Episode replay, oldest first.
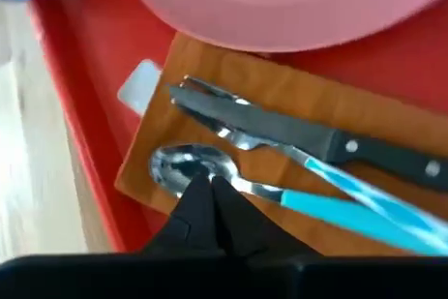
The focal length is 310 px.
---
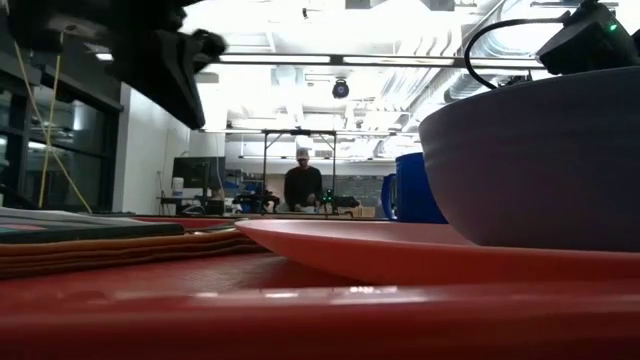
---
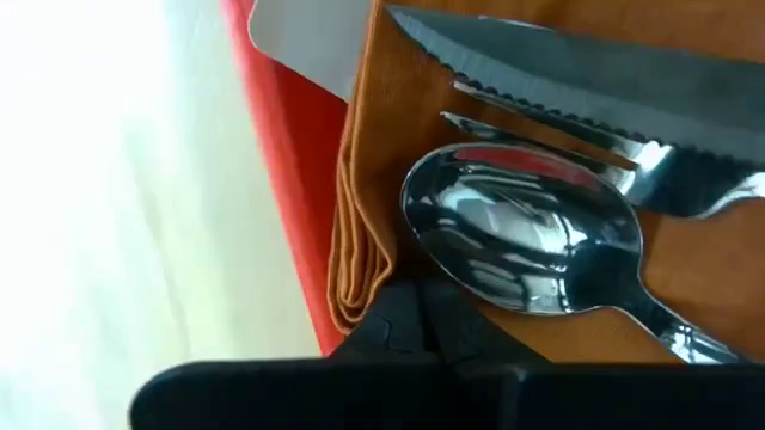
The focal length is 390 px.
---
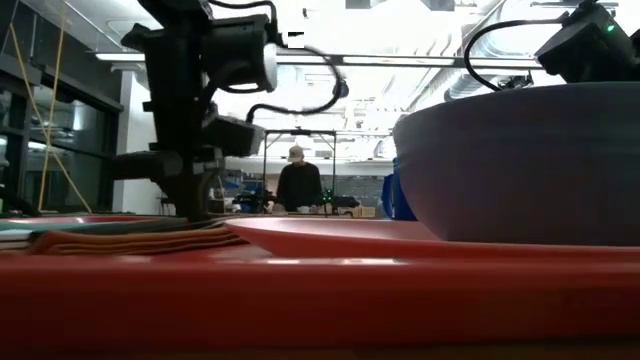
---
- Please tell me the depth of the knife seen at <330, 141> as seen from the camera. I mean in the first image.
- The scene depth at the knife seen at <330, 141> is 16.5 cm.
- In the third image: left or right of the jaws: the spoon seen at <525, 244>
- The spoon seen at <525, 244> is positioned to the gripper's right.
